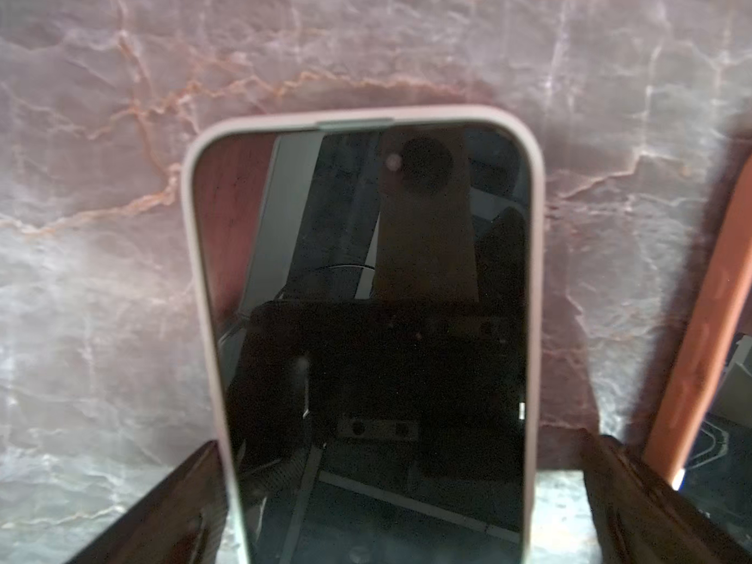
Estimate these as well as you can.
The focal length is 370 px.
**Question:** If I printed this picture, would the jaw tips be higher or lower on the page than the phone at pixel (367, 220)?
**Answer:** Lower.

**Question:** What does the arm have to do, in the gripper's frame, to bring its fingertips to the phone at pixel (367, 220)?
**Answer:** 0.9 cm to the left, then 5.7 cm up, then 1.0 cm forward.

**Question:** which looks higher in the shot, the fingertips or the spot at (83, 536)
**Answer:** The fingertips.

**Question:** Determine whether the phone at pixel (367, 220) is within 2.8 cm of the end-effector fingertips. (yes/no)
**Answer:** No.

